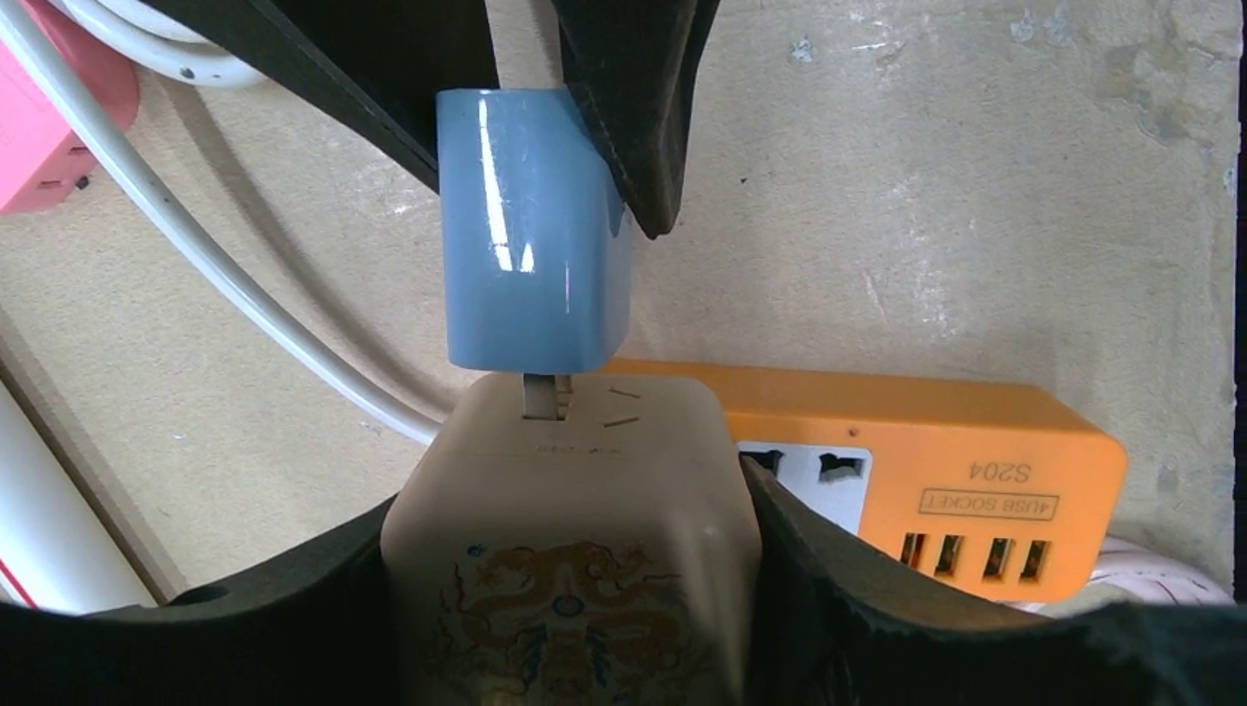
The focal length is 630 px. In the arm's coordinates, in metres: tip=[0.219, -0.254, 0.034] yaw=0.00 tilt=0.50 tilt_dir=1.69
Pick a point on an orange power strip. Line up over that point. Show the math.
Orange power strip: pixel (959, 469)
Going straight down, the gripper lands at: (599, 462)
Gap right in the image ≈ 0.085 m
Gap up in the image ≈ -0.002 m
Image right, in the arm's axes = (cos(yaw), sin(yaw)) = (cos(0.00), sin(0.00)) = (1.000, 0.000)
Image up, in the arm's axes = (-sin(yaw), cos(yaw)) = (0.000, 1.000)
Move = gap right · image right + gap up · image up = 0.085 · (1.000, 0.000) + (-0.002) · (0.000, 1.000) = (0.085, -0.002) m
Goal = tip + move = (0.219, -0.254) + (0.085, -0.002) = (0.304, -0.256) m
Distance to move = √(0.085² + (-0.002)²) = 0.085 m
Lined up already (within 0.02 m)? 0.085 ≥ 0.02, so no
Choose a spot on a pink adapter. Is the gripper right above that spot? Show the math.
Pink adapter: pixel (44, 155)
Going straight down, the gripper lands at: (599, 462)
Gap right in the image ≈ -0.127 m
Gap up in the image ≈ 0.066 m
Image right, in the arm's axes = (cos(yaw), sin(yaw)) = (cos(0.00), sin(0.00)) = (1.000, 0.000)
Image up, in the arm's axes = (-sin(yaw), cos(yaw)) = (0.000, 1.000)
Move = gap right · image right + gap up · image up = -0.127 · (1.000, 0.000) + 0.066 · (0.000, 1.000) = (-0.127, 0.066) m
Goal = tip + move = (0.219, -0.254) + (-0.127, 0.066) = (0.092, -0.188) m
Distance to move = √((-0.127)² + 0.066²) = 0.143 m
Lined up (within 0.02 m)? 0.143 ≥ 0.02, so no
